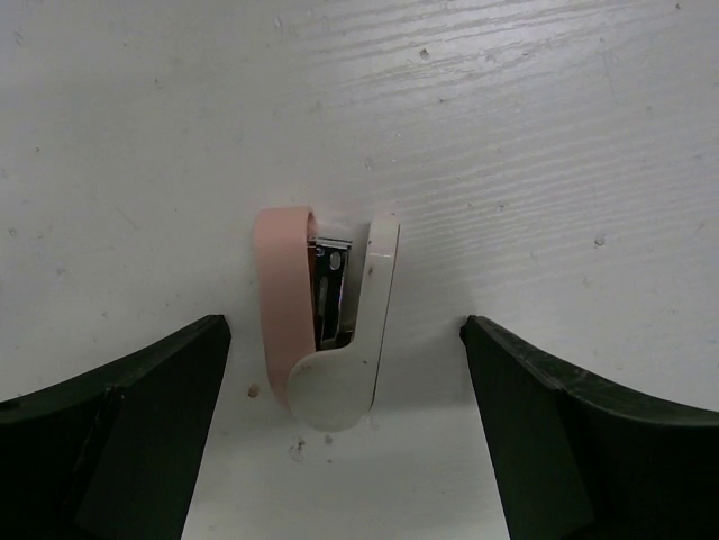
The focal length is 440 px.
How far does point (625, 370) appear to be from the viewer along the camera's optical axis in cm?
14.9

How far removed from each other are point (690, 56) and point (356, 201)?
107mm

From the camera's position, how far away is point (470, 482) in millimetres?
160

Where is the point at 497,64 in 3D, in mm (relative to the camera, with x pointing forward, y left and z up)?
(130, -40, 63)

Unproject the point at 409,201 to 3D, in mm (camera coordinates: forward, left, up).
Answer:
(139, -15, 24)

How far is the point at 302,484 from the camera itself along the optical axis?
0.532ft

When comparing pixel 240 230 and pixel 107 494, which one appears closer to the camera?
pixel 107 494

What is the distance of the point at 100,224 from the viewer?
0.144m

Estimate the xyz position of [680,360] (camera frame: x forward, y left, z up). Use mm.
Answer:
(147, -108, -28)

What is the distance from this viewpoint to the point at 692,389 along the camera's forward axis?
0.149 metres

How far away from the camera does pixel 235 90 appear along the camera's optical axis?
134mm

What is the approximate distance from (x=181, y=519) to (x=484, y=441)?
10.0 cm

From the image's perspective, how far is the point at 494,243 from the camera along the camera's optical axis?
14.1cm

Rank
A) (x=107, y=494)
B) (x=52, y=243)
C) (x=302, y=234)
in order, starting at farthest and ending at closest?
(x=52, y=243)
(x=302, y=234)
(x=107, y=494)

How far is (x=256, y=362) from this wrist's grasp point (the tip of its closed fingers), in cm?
3.4

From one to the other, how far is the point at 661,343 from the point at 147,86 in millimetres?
186

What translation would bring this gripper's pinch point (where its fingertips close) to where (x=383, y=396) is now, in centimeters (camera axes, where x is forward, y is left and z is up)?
(0.4, -1.3, -2.6)

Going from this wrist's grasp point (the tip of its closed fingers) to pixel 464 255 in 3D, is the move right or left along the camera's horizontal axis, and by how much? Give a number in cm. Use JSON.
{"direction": "right", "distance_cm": 3.9}

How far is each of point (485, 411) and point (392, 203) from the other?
2.71 inches

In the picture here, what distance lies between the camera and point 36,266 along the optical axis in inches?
5.82

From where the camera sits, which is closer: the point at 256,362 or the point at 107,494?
the point at 107,494

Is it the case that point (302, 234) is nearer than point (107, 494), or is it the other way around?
point (107, 494)

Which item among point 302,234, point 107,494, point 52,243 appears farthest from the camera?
point 52,243

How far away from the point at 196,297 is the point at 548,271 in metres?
0.117

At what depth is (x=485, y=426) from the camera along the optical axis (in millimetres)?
128

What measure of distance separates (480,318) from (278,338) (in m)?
0.063

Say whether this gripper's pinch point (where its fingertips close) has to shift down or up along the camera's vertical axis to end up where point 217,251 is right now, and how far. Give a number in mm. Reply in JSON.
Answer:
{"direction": "up", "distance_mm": 24}
